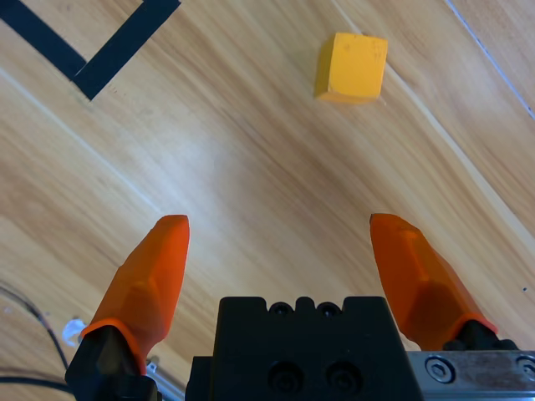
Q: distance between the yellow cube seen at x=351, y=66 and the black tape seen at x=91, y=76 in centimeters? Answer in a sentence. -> They're about 19.6cm apart.
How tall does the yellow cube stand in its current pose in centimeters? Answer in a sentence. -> It's 4.0cm tall.
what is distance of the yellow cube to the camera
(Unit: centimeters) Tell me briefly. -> 22.6cm from the camera.
